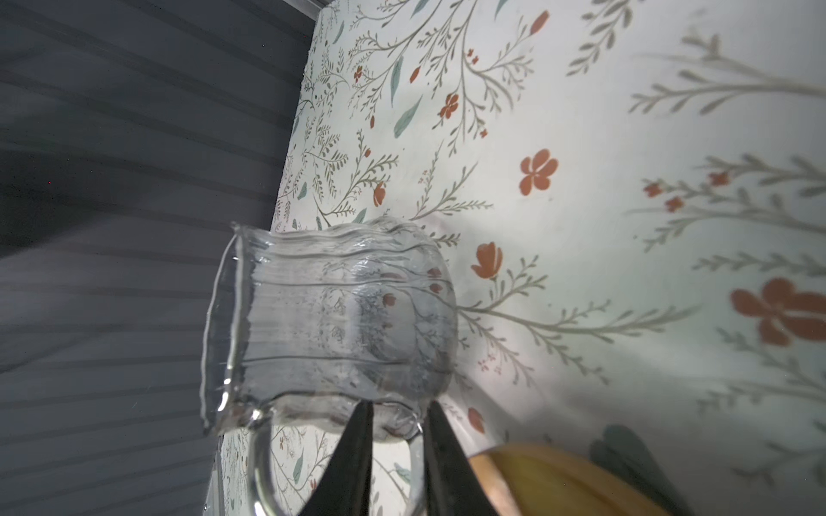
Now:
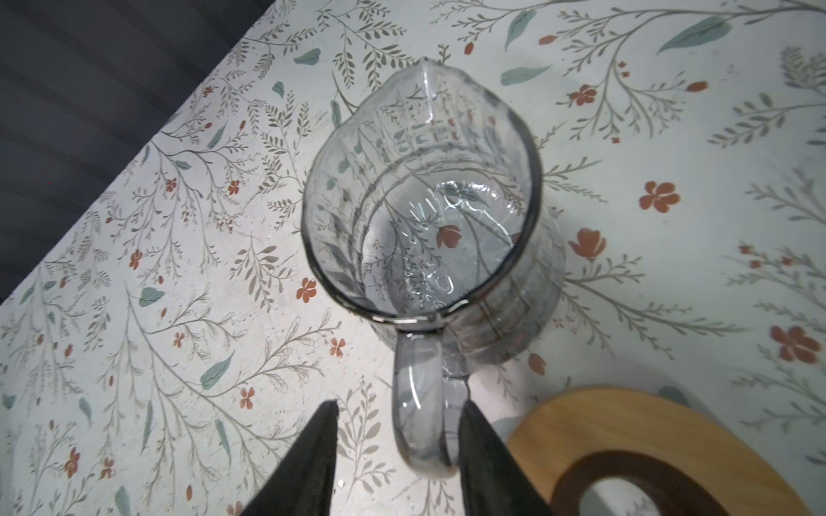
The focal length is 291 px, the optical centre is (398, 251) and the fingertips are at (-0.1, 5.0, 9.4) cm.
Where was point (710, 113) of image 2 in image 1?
[559, 42]
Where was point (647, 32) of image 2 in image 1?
[482, 4]
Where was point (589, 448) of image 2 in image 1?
out of view
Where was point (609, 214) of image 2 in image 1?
[498, 217]
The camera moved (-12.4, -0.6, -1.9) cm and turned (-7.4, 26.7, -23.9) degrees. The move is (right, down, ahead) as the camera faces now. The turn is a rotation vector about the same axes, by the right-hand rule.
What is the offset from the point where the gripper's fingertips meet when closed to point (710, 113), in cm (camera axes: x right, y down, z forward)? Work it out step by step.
In image 1: (559, 42)
Lens distortion: small
Without the rotation = (559, 42) rotated by (7.4, -26.7, 23.9) degrees = (486, 78)
Disparity in x = 486 - 710 = -224 px
Pixels from centre = 486 - 398 = 88 px
Depth = (focal length * move right - pixels from centre * move ahead) / disparity = (291 * (-12.4) - 88 * (-1.9)) / (-224) = (-3608.4 - (-167.2)) / (-224) = -3441.2 / (-224) = 15.4 cm
Right of the camera: about 16.6 cm
Down from the camera: about -6.9 cm
Offset = (right, down, depth) - fingertips = (16.6, -6.9, 15.4) - (-0.1, 5.0, 9.4) = (16.7, -11.9, 6.0) cm
Between the fingers? no
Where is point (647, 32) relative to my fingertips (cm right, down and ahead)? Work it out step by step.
In image 1: (482, 4)
Lens distortion: small
Without the rotation = (482, 4) rotated by (7.4, -26.7, 23.9) degrees = (451, -6)
Disparity in x = 451 - 647 = -196 px
Pixels from centre = 451 - 398 = 53 px
Depth = (focal length * move right - pixels from centre * move ahead) / disparity = (291 * (-12.4) - 53 * (-1.9)) / (-196) = (-3608.4 - (-100.7)) / (-196) = -3507.7 / (-196) = 17.9 cm
Right of the camera: about 15.4 cm
Down from the camera: about -12.6 cm
Offset = (right, down, depth) - fingertips = (15.4, -12.6, 17.9) - (-0.1, 5.0, 9.4) = (15.5, -17.6, 8.5) cm
Between the fingers? no
